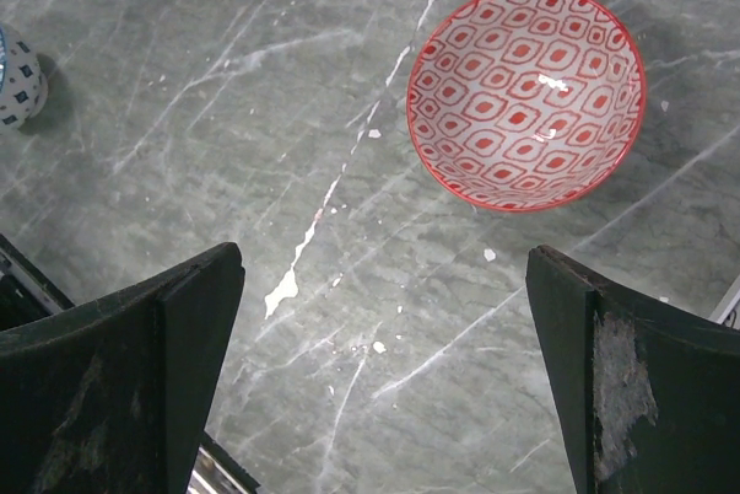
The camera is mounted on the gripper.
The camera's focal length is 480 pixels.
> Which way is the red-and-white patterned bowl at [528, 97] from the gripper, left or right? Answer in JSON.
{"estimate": "right"}
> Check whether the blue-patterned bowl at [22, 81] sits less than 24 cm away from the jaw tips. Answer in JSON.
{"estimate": false}
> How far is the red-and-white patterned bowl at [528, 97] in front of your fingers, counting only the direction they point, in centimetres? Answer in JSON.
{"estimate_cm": 14.6}
